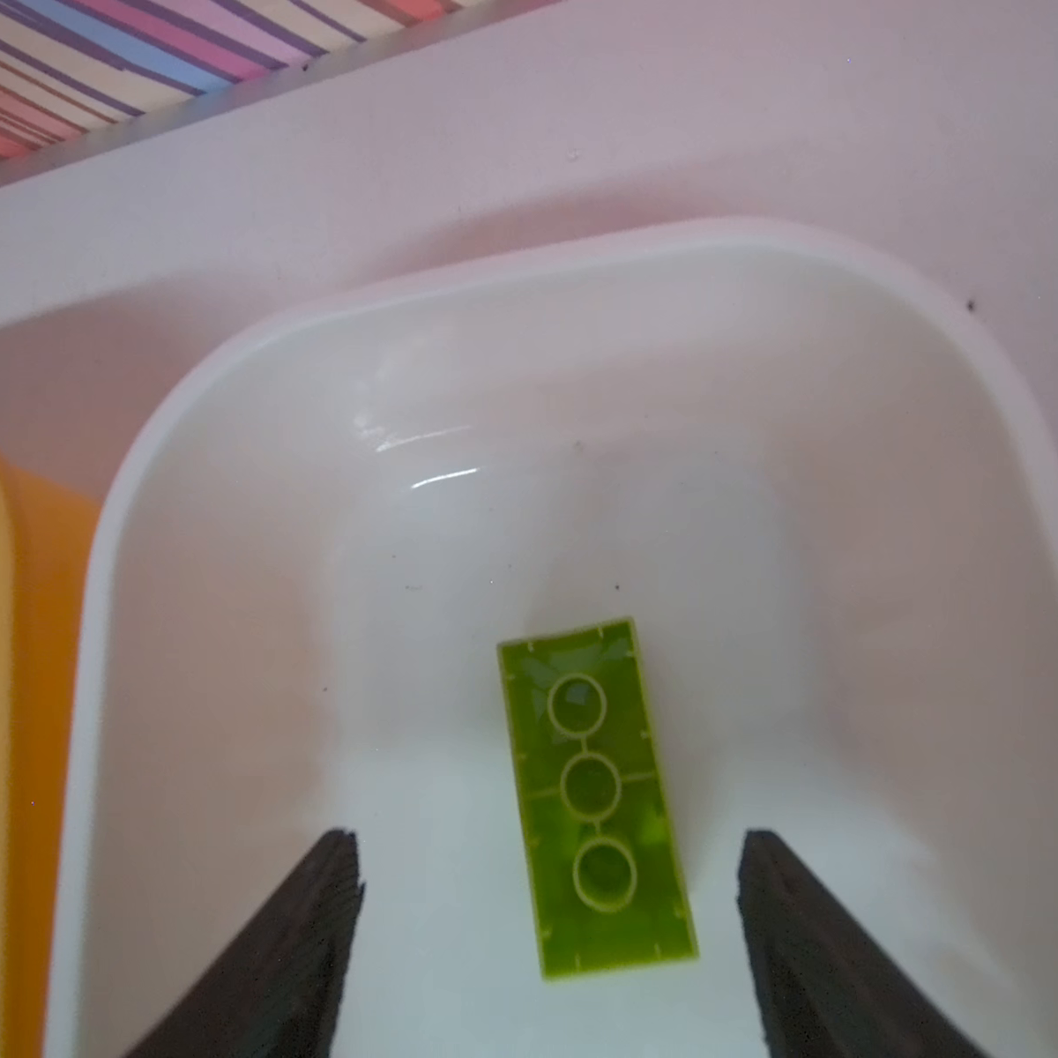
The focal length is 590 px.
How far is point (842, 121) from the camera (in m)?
0.18
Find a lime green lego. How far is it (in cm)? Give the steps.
Location: (612, 909)
Edge pixels: (519, 808), (663, 787)
Span in pixels = √((663 - 519)² + (808 - 787)²) = 146 px
Physical span ≈ 3.1 cm
Depth = focal length · physical span / span in pixels = 590 · 3.1 / 146 = 12.5 cm
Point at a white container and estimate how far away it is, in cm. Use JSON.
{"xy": [700, 428], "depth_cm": 15.5}
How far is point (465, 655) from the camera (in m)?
0.16
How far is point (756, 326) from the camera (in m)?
0.12
